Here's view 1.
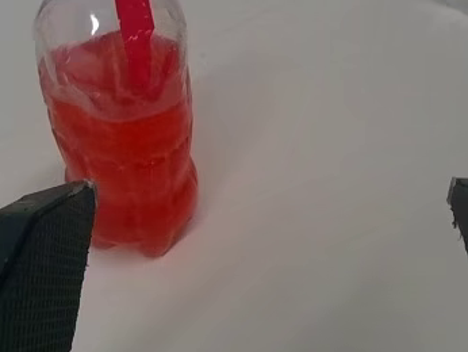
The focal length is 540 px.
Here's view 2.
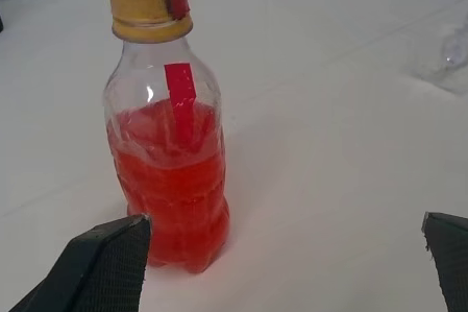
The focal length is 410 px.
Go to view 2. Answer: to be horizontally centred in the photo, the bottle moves right.
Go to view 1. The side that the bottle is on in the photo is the left.
